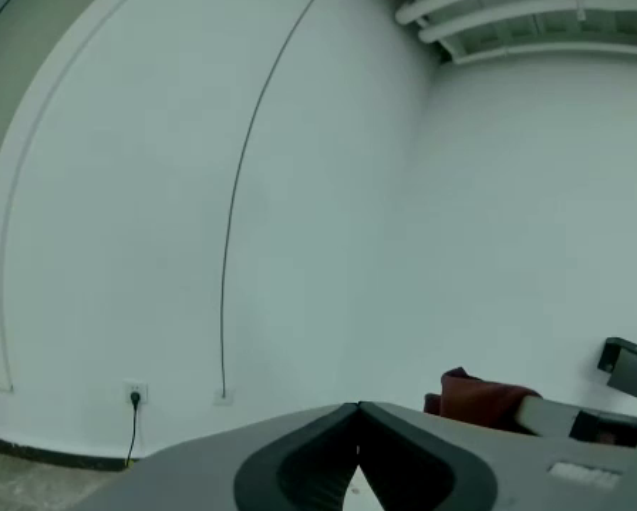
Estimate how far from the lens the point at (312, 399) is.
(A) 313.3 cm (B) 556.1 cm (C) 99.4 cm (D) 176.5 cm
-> (C)
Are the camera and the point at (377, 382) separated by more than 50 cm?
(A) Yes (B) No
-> (A)
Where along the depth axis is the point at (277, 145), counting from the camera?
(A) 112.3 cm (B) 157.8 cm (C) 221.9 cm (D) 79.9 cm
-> (D)
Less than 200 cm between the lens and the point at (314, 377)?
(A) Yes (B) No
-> (A)
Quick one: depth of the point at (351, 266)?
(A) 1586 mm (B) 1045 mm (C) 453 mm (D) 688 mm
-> (B)
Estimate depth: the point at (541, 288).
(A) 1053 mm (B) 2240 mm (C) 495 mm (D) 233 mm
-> (C)
